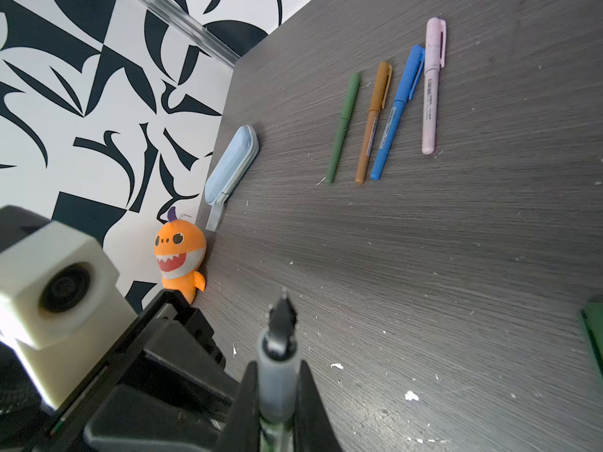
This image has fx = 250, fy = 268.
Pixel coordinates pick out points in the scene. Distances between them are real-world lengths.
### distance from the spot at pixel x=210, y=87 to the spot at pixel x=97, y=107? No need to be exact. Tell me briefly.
I get 293 millimetres.

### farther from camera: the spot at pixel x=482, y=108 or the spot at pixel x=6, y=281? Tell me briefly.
That's the spot at pixel x=482, y=108.

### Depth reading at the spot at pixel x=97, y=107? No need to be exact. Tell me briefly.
Roughly 546 millimetres.

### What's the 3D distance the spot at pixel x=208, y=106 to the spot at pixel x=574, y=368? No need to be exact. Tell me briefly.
Straight line: 811 millimetres.

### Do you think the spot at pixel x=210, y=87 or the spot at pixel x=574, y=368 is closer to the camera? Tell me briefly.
Closer: the spot at pixel x=574, y=368

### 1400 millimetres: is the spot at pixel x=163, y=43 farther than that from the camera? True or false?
false

